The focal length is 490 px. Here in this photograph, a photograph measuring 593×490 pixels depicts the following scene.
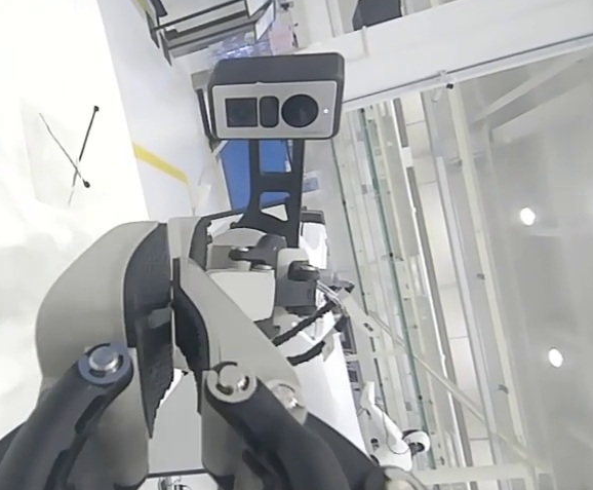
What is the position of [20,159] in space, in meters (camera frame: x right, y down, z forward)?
(-0.230, -0.074, 0.357)

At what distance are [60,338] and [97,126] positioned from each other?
54.3cm

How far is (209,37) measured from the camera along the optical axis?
11.893 feet

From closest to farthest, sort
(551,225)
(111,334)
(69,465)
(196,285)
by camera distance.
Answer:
(69,465) → (111,334) → (196,285) → (551,225)

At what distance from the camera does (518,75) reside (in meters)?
3.94

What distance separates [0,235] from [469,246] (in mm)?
4620

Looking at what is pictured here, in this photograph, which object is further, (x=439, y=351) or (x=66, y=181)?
(x=439, y=351)

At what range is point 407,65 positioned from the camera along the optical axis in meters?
3.24

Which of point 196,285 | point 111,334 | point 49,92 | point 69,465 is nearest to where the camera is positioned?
point 69,465

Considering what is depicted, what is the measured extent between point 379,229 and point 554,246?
54.88 inches

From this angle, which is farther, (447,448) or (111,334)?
(447,448)

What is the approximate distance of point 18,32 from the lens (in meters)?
0.39

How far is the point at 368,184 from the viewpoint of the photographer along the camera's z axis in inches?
191.00

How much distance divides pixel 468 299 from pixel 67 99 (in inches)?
178.95

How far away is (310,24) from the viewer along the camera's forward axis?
409.3cm

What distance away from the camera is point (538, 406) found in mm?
4484

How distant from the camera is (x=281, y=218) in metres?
0.29

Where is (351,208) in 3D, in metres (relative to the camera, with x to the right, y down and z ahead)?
(0.496, -0.352, 4.887)

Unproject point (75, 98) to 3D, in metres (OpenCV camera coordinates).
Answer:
(-0.251, -0.172, 0.505)

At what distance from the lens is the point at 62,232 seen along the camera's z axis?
412mm

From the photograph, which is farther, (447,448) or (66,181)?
(447,448)

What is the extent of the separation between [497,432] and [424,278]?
145.8 centimetres

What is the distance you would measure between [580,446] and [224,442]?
15.766 ft
